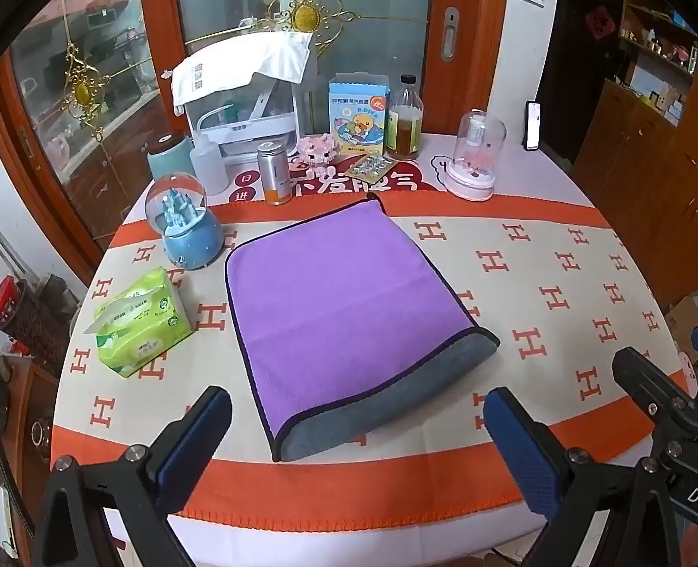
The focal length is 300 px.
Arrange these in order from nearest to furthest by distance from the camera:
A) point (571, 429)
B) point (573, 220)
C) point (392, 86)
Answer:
1. point (571, 429)
2. point (573, 220)
3. point (392, 86)

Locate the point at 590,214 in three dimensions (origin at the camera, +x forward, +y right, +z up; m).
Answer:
(0.561, 0.601, 0.185)

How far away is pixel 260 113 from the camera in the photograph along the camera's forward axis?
555mm

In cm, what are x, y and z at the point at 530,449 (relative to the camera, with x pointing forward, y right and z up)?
(6.8, 5.5, -4.9)

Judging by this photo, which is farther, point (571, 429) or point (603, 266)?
point (603, 266)

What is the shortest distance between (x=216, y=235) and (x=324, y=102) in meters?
0.517

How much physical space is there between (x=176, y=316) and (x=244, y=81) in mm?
447

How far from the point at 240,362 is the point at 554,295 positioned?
18.98 inches

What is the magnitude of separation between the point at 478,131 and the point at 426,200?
16.9cm

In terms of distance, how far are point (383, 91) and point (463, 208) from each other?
0.294 metres

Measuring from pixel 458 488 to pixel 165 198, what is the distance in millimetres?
530

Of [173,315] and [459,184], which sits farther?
[459,184]

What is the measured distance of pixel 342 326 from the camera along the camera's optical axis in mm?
379

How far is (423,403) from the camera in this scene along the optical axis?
0.318 meters

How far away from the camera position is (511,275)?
1.428 ft

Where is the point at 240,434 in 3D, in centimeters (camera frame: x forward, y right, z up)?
(29.6, -12.4, -16.8)

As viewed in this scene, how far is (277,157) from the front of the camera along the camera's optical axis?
0.475 m

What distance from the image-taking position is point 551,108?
2.229 m

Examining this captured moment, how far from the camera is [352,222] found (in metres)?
0.495

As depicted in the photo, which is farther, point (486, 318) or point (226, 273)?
point (226, 273)

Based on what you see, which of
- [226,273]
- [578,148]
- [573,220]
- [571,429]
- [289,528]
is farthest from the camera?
[578,148]

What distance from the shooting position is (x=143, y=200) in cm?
59.6

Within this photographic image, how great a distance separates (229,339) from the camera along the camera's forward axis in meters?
0.372
